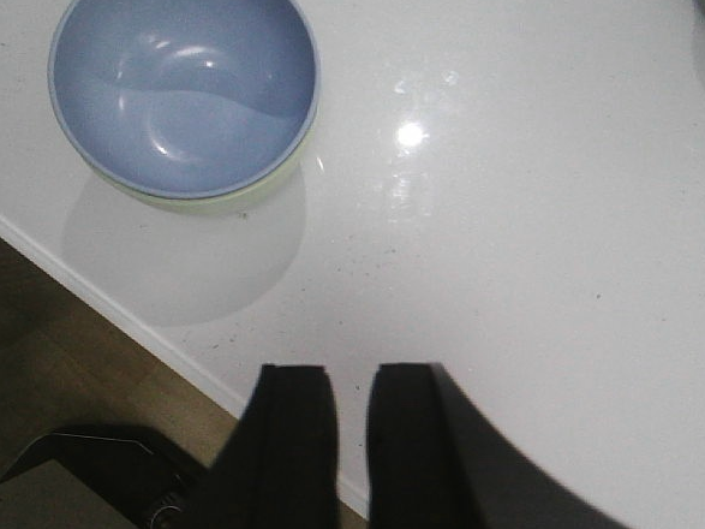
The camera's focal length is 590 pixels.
Work out how far the point at <119, 162> is from the camera's viewpoint. I need it in centimeters.
31.8
What's the depth of the point at <553, 447> in this frame, in centimeters?
31.4
Could you estimate how far the point at <193, 13> is from the camera, in centimeters?
33.7
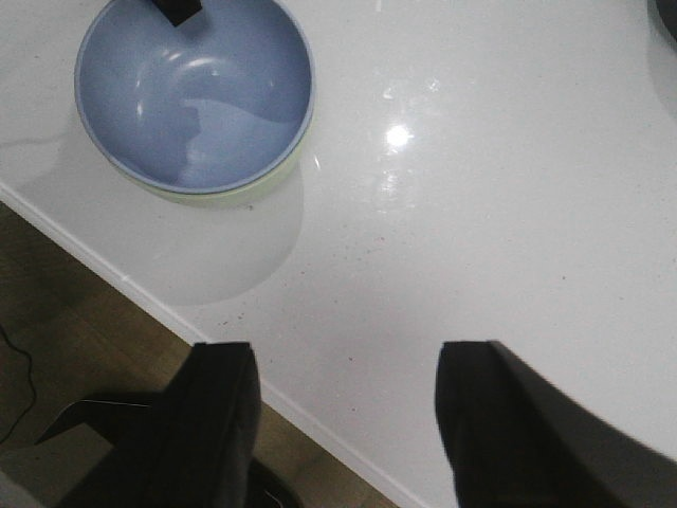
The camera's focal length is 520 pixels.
Work out how far the point at <589, 383> is from the camera's viewpoint. I need it in centimeters.
31.4
What's the depth of the point at <549, 223> in this frame, in centimeters?
35.0
Could you estimate how far the point at <175, 406> is from the camera, in centimeters?
8.9
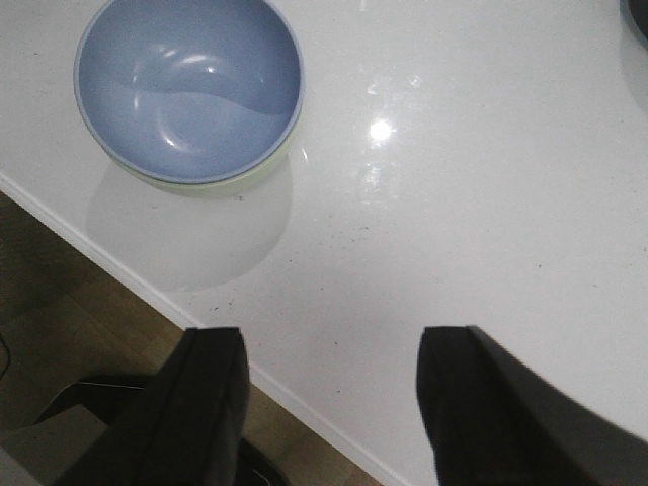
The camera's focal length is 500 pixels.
Work out how far the point at <590, 319> is from the camera's viewpoint. I need it in centimeters.
32.6
What's the depth of the point at <634, 334> in this frame, in centimeters?
32.2
Could you estimate how far the point at <544, 71> is from the camera, in centimeters?
39.5
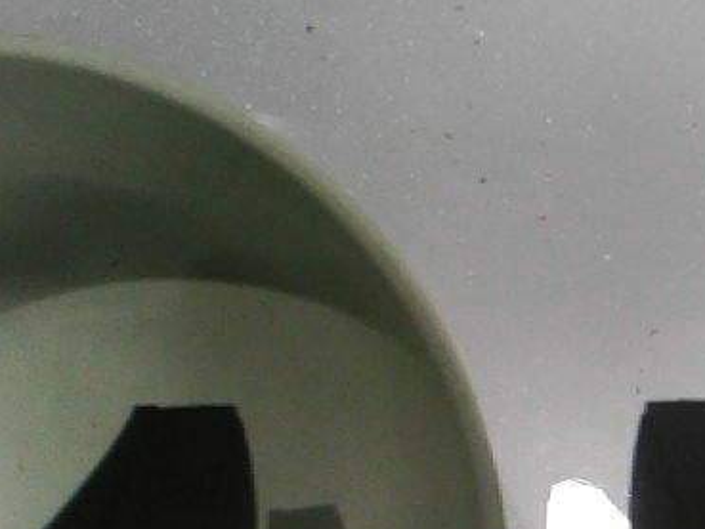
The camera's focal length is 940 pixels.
Work out how far the point at <646, 159> is from the camera's viewpoint. I need it in centimeters.
16.5
What's the depth of the point at <222, 79> in this frame, in centimeters?
17.2
Could you estimate how far the point at <239, 94> is from the camera, in centimeters?
17.2
